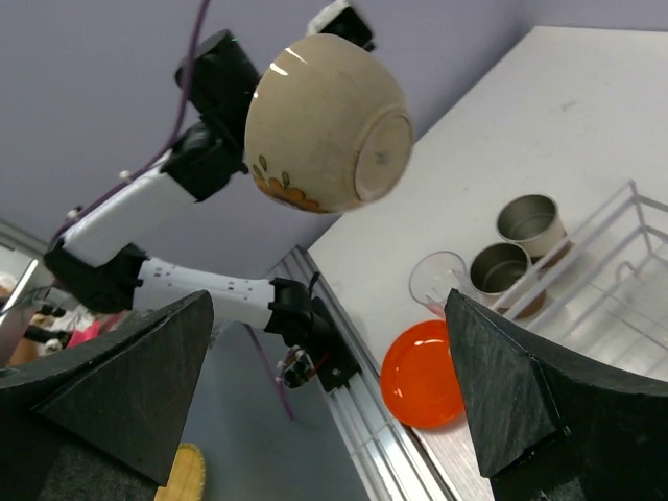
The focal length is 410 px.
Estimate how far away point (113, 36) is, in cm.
65.1
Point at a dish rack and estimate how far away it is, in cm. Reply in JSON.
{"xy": [603, 312], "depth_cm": 48.1}
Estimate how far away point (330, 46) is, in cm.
22.9
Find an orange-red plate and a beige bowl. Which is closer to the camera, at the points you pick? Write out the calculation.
Orange-red plate: at (419, 380), depth ≈ 57.6 cm
Beige bowl: at (330, 127), depth ≈ 21.7 cm
Depths: 21.7 < 57.6
Closer: beige bowl
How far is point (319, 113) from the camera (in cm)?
21.7
